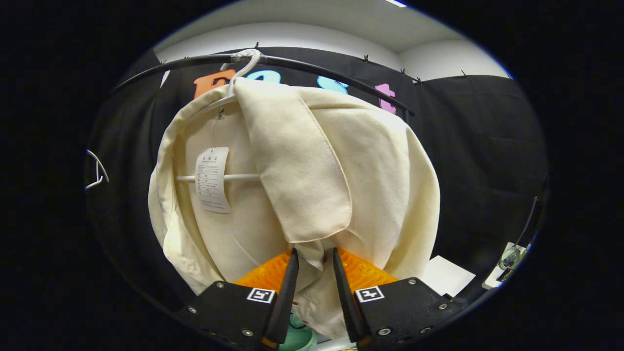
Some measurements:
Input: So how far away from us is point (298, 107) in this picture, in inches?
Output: ~4.1 in.
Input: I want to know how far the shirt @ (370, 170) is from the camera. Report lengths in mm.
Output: ~101 mm.
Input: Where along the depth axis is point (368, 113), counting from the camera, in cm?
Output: ~9.7 cm.
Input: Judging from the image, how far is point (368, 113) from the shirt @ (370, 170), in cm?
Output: ~4.7 cm.
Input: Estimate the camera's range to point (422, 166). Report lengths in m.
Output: ~0.103 m.
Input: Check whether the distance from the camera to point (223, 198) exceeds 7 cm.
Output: Yes.
